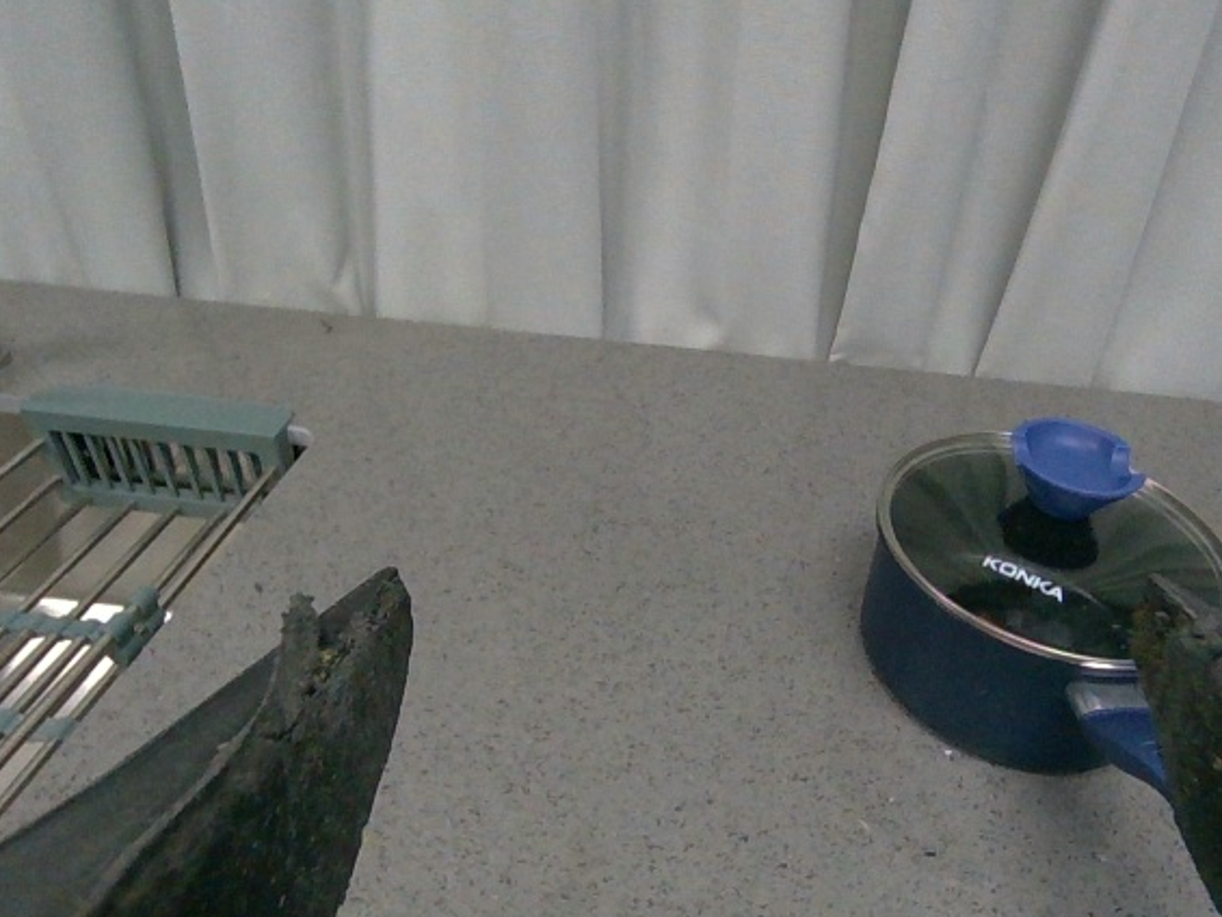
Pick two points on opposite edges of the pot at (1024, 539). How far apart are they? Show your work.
Real size ≈ 16.6 cm
Edge pixels: (1022, 769), (1078, 423)
Size in pixels = √((1078 − 1022)² + (769 − 423)²) = 351 px
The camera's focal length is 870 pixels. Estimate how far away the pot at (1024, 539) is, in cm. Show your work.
Distance from the camera = focal length × real size ÷ size in pixels = 870 × 16.6 ÷ 351 = 41.1 cm
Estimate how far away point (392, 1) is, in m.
0.615
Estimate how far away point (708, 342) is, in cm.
74.9
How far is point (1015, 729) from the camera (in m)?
0.389
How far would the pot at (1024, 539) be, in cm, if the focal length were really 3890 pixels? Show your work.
Distance from the camera = focal length × real size ÷ size in pixels = 3890 × 16.6 ÷ 351 = 184.0 cm
